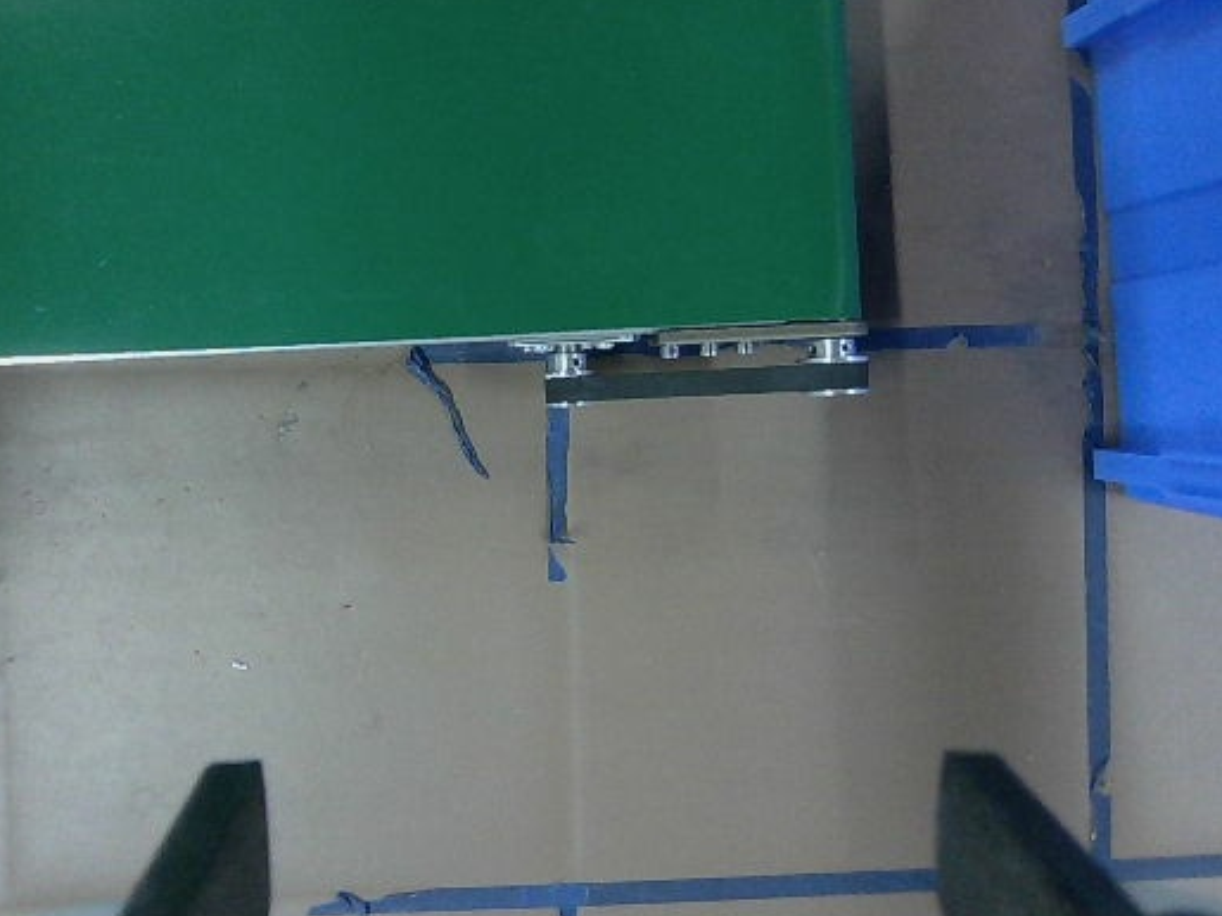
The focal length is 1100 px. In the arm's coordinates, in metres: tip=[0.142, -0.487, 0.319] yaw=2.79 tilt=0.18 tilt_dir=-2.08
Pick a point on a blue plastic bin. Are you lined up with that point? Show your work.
Blue plastic bin: pixel (1170, 27)
Where the gripper would land: (526, 566)
Offset right in the picture: about 0.250 m
Offset up in the picture: about 0.205 m
Picture right, in the arm's axes = (cos(yaw), sin(yaw)) = (cos(2.79), sin(2.79)) = (-0.939, 0.344)
Picture up, in the arm's axes = (-sin(yaw), cos(yaw)) = (-0.344, -0.939)
Move = offset right * picture right + offset up * picture up = 0.250 * (-0.939, 0.344) + 0.205 * (-0.344, -0.939) = (-0.305, -0.106) m
New position = tip + move = (0.142, -0.487) + (-0.305, -0.106) = (-0.163, -0.593) m
Distance to move = sqrt((-0.305)^2 + (-0.106)^2) = 0.323 m
Lined up (within 0.02 m)? 0.323 >= 0.02, so no
